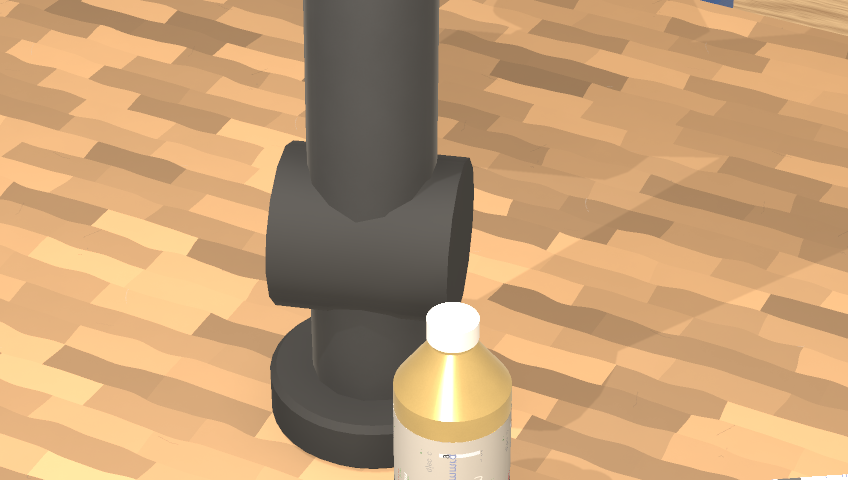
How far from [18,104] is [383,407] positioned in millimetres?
486

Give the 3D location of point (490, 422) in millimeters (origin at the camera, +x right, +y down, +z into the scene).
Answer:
(38, 103, 1357)

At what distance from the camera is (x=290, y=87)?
1828mm

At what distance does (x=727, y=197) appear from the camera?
1.710 meters

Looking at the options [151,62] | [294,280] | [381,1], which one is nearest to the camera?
[381,1]

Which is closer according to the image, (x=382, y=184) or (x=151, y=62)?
(x=382, y=184)

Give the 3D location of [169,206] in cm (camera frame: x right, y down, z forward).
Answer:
(-18.1, -2.4, 170.2)

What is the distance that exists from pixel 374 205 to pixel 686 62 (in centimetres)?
53.2

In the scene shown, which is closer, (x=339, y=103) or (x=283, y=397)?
(x=339, y=103)

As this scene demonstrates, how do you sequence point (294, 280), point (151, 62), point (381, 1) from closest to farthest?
point (381, 1), point (294, 280), point (151, 62)

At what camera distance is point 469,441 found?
1358mm

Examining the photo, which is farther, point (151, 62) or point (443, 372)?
point (151, 62)

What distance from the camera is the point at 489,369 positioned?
1.358m

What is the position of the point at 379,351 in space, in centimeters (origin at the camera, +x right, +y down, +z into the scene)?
(-2.7, 6.8, 145.3)

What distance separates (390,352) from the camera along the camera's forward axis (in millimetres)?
1454

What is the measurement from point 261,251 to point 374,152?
11.97 inches

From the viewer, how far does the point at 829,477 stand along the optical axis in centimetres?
141.5

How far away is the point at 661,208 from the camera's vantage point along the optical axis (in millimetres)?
1699

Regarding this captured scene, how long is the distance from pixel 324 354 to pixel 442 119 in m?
0.364

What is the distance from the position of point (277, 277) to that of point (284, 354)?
0.355 feet

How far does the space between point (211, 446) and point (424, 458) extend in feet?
0.600

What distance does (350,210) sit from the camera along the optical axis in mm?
1396

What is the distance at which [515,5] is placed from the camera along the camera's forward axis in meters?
1.925
